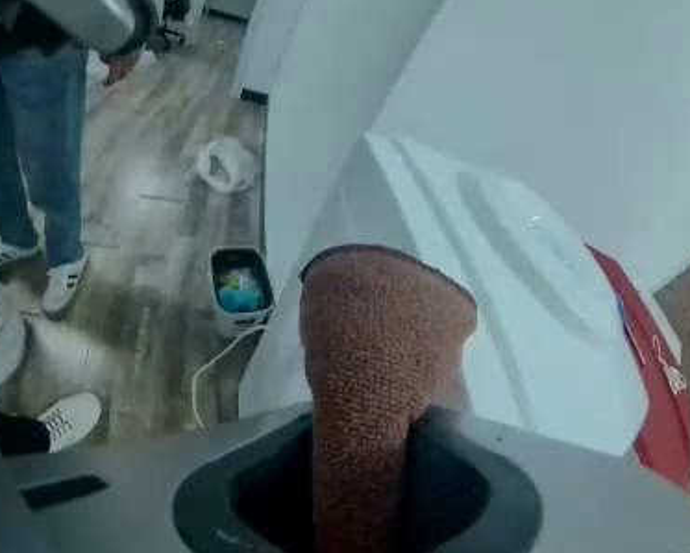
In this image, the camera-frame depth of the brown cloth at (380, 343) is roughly 81 mm.
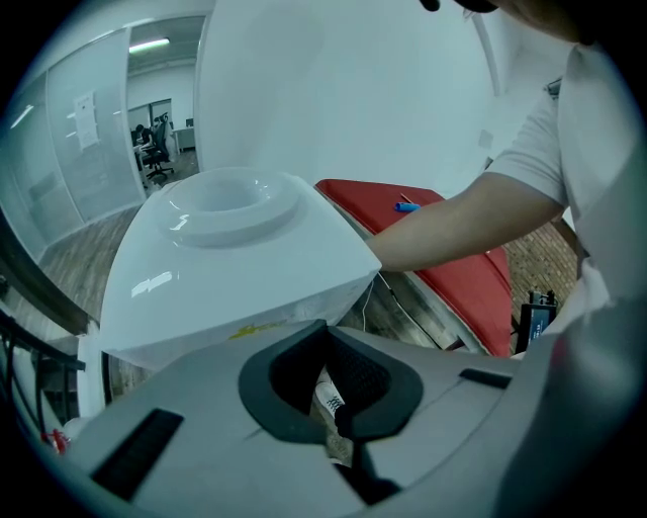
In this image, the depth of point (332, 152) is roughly 511 mm.
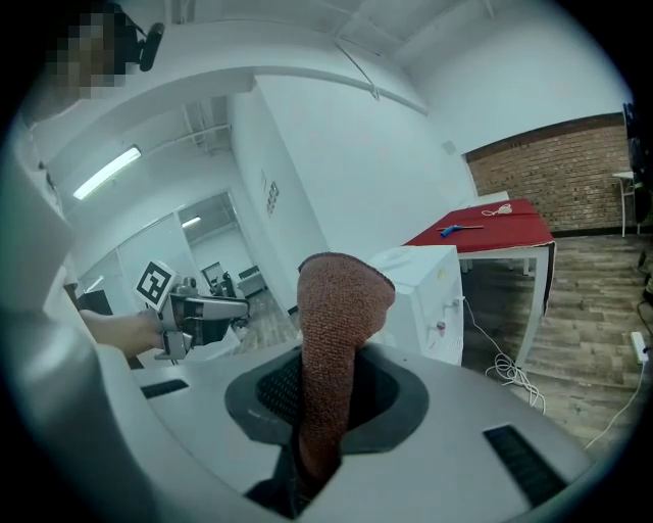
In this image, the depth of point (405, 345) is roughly 388 mm.
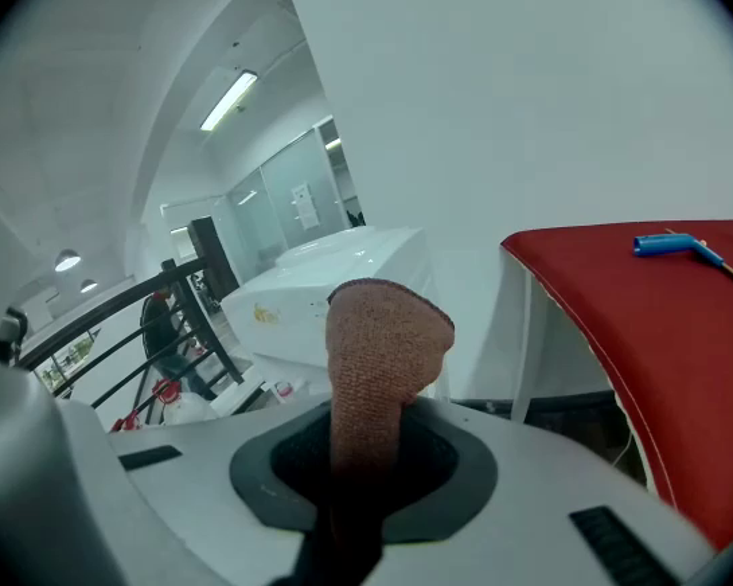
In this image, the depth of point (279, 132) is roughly 2452 mm.
